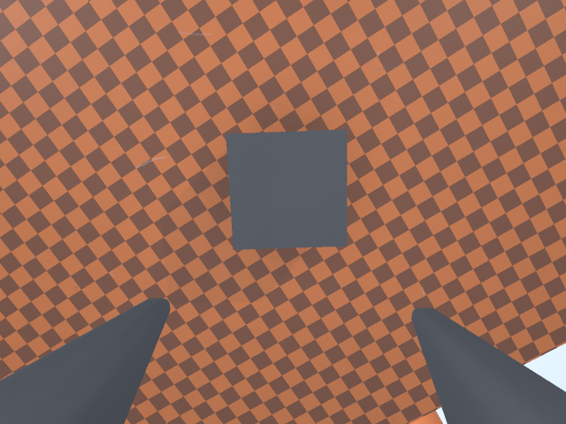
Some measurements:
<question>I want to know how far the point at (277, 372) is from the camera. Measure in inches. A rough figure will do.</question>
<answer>Roughly 9in</answer>
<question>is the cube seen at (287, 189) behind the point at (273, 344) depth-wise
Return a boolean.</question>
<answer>False</answer>
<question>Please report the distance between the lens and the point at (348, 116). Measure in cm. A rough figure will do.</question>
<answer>Roughly 20cm</answer>
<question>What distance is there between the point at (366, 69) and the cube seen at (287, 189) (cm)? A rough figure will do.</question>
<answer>Roughly 9cm</answer>
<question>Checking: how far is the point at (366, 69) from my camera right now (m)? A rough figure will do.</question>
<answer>Roughly 0.20m</answer>
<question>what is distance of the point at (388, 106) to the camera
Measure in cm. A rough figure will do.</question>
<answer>Roughly 20cm</answer>
